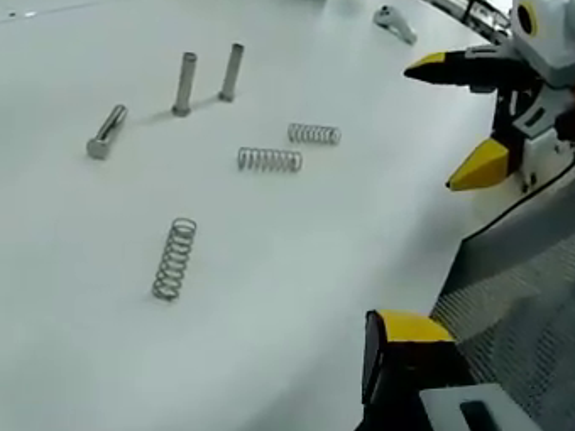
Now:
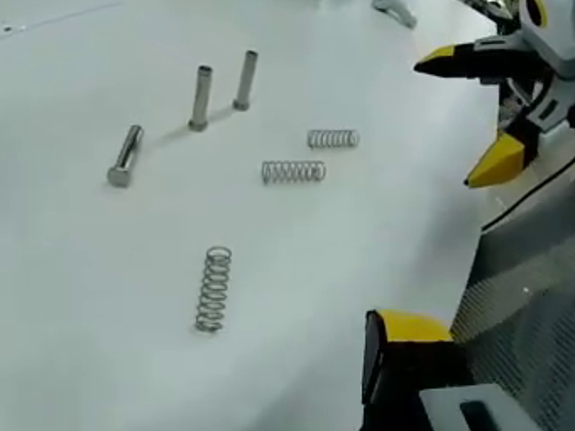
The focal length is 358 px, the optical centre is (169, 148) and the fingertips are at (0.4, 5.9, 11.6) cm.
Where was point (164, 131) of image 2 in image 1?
[148, 113]
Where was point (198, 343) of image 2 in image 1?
[160, 317]
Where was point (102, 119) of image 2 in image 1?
[91, 103]
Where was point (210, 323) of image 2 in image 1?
[167, 291]
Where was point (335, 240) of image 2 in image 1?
[306, 229]
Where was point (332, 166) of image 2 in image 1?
[309, 159]
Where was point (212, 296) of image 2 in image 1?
[172, 265]
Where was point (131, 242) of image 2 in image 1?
[101, 210]
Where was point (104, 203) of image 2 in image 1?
[80, 173]
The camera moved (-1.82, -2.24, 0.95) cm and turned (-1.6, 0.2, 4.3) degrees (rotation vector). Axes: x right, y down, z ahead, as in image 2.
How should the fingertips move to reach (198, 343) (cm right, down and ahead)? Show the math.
Match in image 1: (160, 317)
Lens distortion: too large to triangulate
Estimated depth ≈ 17.7 cm
Right of the camera ≈ 1.6 cm
Down from the camera ≈ 10.8 cm
Offset = (right, down, depth) - fingertips = (1.6, 10.8, 17.7) - (0.4, 5.9, 11.6) = (1.2, 4.9, 6.1) cm
Between the fingers? no
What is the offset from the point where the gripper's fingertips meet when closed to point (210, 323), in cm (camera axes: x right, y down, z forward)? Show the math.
Match in image 1: (167, 291)
Lens distortion: too large to triangulate
Estimated depth ≈ 18.5 cm
Right of the camera ≈ 2.3 cm
Down from the camera ≈ 9.9 cm
Offset = (right, down, depth) - fingertips = (2.3, 9.9, 18.5) - (0.4, 5.9, 11.6) = (1.9, 4.0, 6.9) cm
Between the fingers? no
